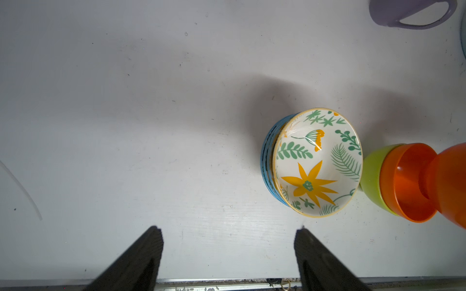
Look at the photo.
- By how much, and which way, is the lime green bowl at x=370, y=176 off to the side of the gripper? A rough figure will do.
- 24 cm to the right, more or less.
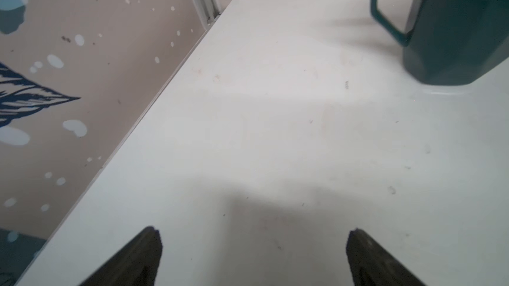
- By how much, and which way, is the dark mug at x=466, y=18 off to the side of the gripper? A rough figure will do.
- 15 cm to the right, more or less.
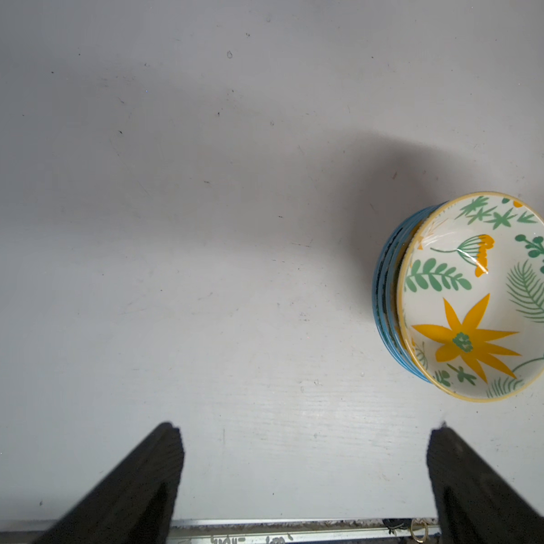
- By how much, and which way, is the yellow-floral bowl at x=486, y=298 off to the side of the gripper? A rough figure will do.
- 14 cm to the right, more or less.
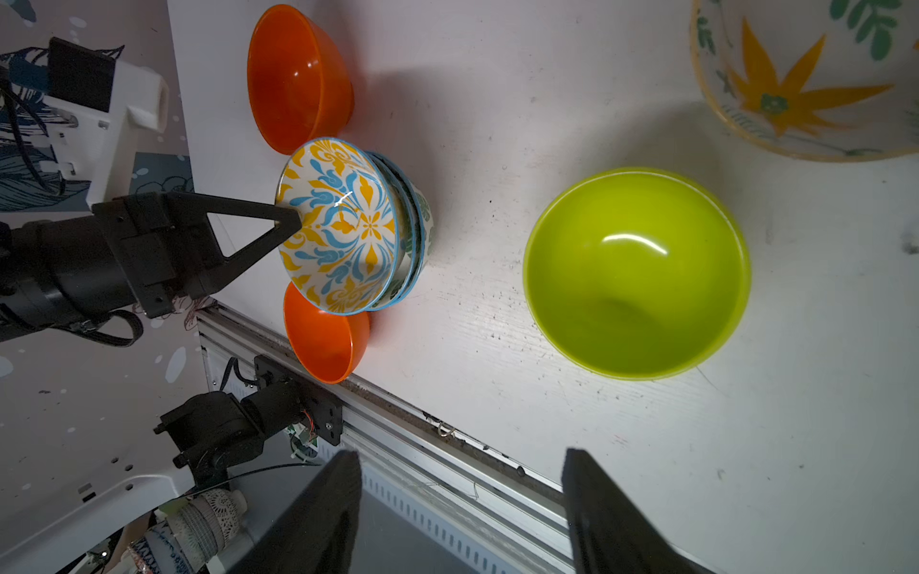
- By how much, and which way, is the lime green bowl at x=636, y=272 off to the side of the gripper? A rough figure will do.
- 12 cm to the right, more or less.
